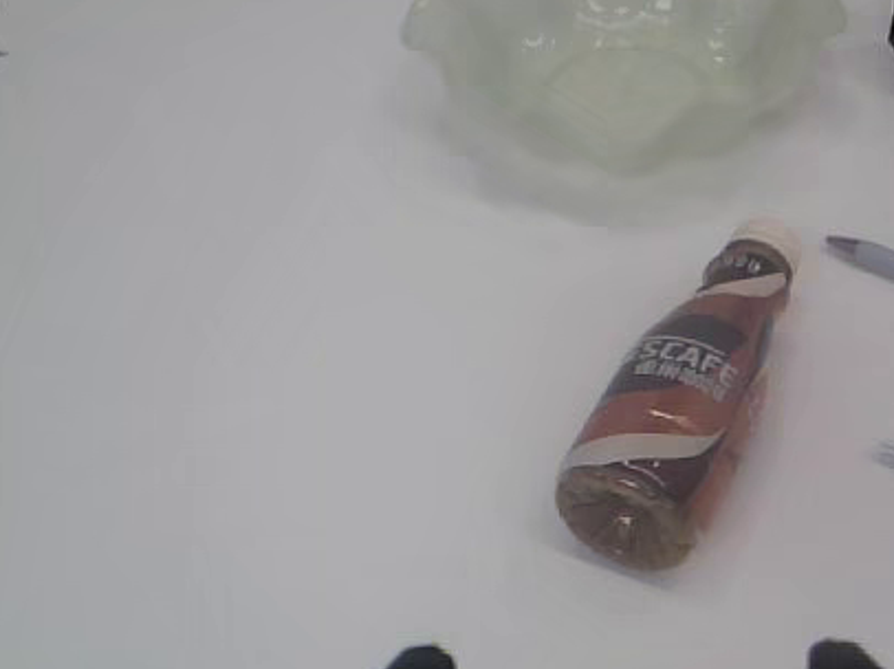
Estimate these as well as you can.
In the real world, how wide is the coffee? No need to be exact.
About 2 inches
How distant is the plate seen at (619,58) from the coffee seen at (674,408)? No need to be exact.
About 12 inches
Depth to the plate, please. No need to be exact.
About 24 inches
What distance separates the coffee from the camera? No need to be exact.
About 15 inches
